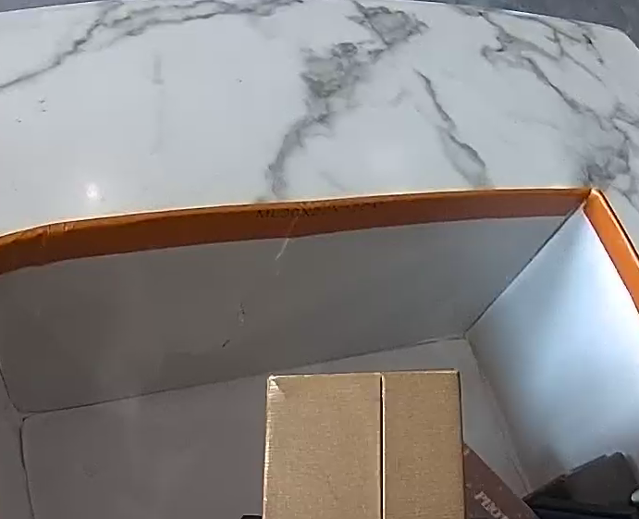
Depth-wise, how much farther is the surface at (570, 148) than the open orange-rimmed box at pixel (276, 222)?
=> Approx. 0.229 m.
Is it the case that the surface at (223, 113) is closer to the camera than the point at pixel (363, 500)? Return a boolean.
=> False
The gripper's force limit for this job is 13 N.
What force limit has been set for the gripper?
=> The gripper's force limit is set to 13 N.
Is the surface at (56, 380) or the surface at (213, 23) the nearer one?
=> The surface at (56, 380).
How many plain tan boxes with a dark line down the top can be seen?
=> One
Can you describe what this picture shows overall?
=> A large open container with an orange rim and pale inner walls sits on a white surface with grey marble-like veins. Inside it, near the bottom of the picture, is a plain brown cardboard box with a dark line running along its top. Partly visible dark items are in the lower right corner.
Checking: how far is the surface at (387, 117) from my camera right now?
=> Approx. 0.379 m.
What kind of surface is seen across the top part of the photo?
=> White marble-patterned surface
